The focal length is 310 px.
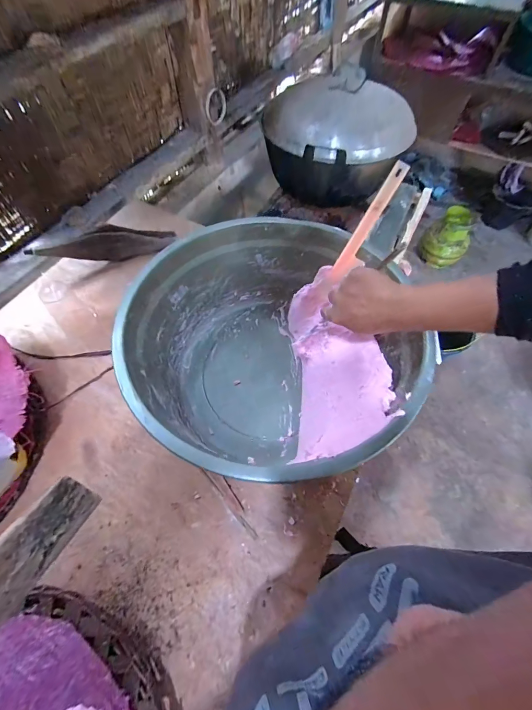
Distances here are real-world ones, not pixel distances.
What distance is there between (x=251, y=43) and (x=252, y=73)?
7.4 centimetres

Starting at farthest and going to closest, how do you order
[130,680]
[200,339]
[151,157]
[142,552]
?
[151,157] → [200,339] → [142,552] → [130,680]

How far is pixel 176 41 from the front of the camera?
30.32 inches

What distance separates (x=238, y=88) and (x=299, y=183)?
464mm

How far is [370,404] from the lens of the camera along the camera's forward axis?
400 mm

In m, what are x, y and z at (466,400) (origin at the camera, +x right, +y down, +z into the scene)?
(0.906, 0.207, 1.396)

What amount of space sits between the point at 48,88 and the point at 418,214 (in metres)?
1.113

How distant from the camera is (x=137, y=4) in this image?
685 millimetres

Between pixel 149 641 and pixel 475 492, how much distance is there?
128.4 centimetres

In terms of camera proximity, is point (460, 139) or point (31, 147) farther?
point (460, 139)

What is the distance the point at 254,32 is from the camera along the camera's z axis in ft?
3.304

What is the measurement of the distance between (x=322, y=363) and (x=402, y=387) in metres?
0.135

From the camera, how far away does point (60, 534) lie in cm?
15.2

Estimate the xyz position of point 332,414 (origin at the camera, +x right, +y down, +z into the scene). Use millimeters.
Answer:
(95, 85, 442)

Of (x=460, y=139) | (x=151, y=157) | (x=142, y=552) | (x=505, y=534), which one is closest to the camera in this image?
(x=142, y=552)

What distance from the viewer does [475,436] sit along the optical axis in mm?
1344

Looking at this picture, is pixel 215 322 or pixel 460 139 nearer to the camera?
pixel 215 322

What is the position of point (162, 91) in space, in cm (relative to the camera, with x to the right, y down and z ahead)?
(-28.4, -72.0, 84.5)

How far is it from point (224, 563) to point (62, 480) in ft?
1.108

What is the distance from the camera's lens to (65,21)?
0.615m

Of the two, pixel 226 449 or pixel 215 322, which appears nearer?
pixel 226 449

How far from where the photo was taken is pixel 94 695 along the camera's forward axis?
1.070 ft

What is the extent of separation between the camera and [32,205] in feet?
2.283
